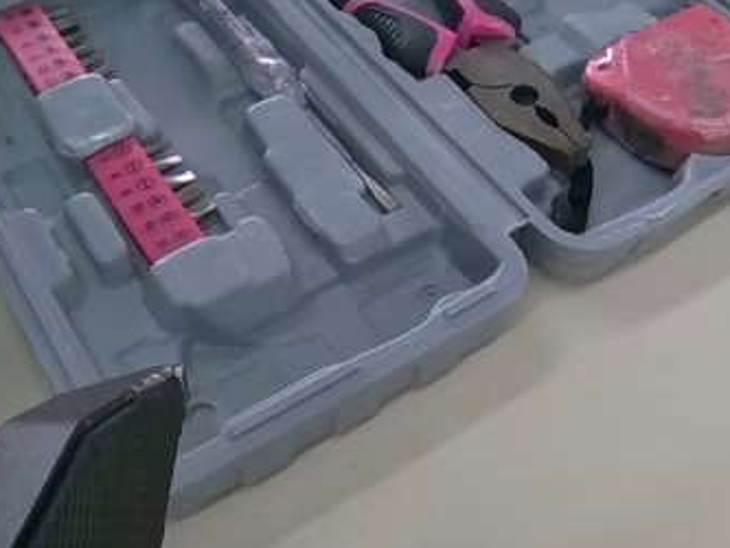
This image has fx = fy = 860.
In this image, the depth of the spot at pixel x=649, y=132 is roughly 0.261 meters.
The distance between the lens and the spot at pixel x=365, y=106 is 0.266 meters.
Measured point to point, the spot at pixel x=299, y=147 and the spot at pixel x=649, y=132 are 0.106 meters apart.
